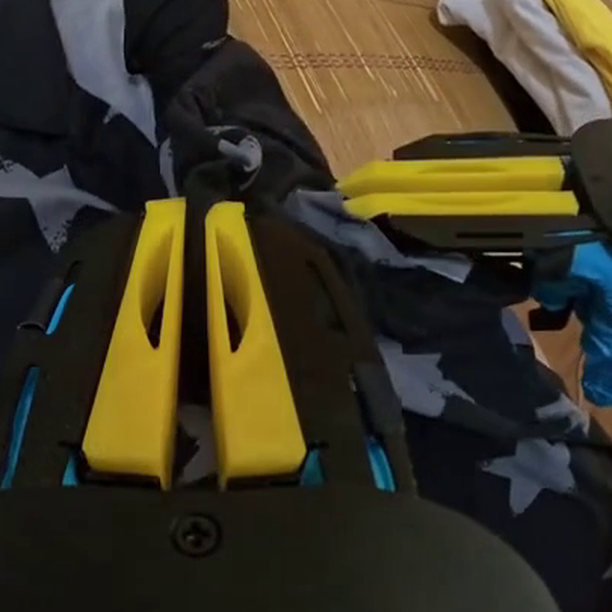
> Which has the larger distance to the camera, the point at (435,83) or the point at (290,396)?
The point at (435,83)
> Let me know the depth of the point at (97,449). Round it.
0.06m
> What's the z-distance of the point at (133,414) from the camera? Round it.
0.07m
